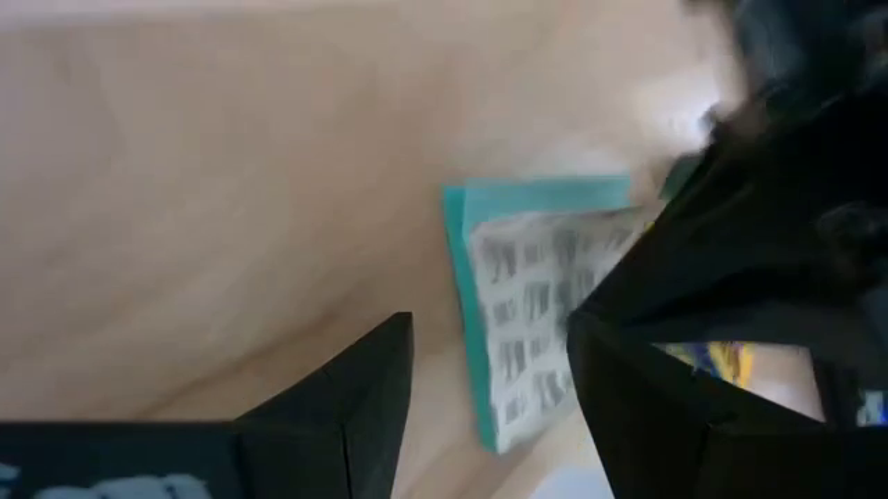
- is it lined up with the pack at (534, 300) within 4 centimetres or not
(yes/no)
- yes
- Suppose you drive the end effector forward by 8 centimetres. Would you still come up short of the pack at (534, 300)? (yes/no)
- no
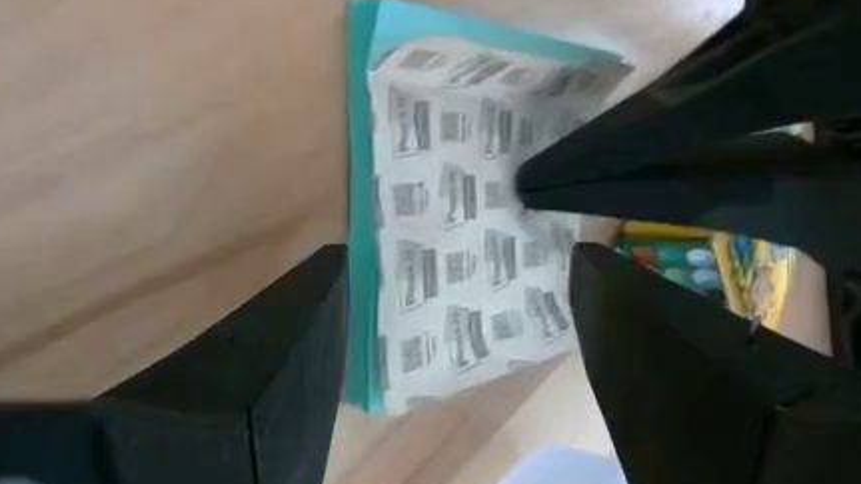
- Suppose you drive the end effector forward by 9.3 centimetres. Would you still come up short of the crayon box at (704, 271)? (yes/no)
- no
